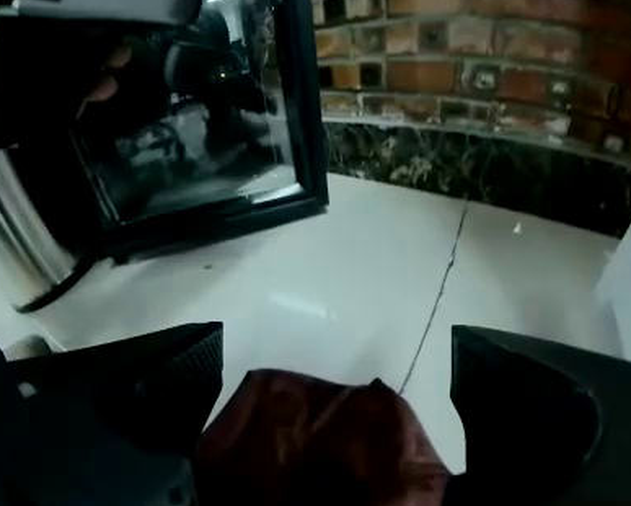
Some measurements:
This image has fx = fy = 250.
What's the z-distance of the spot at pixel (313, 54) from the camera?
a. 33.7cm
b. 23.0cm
b.
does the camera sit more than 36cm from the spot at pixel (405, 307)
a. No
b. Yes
a.
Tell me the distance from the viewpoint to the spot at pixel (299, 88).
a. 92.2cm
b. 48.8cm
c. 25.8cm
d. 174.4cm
c.
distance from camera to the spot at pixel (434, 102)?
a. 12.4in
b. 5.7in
a.
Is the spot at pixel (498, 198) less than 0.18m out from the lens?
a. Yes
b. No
b.
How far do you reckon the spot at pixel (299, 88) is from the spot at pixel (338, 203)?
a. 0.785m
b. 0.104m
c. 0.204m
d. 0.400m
c.
